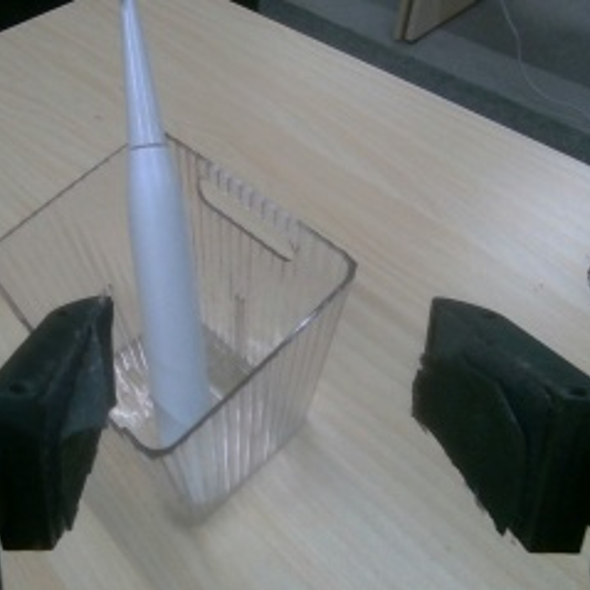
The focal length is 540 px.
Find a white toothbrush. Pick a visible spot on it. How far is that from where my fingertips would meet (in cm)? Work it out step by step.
Where the fingertips would meet: pixel (260, 337), depth ≈ 11.2 cm
White toothbrush: pixel (159, 270), depth ≈ 21.1 cm
Forward = object depth - fingertip depth = 21.1 - 11.2 = 9.9 cm
Right of the fingertips ≈ -3.2 cm
Down from the fingertips ≈ -1.9 cm
Total distance = √(forward² + right² + down²) = √(9.9² + (-3.2)² + (-1.9)²) = 10.6 cm
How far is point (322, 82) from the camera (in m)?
0.436
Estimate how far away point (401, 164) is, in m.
0.375
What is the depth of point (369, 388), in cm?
27.4
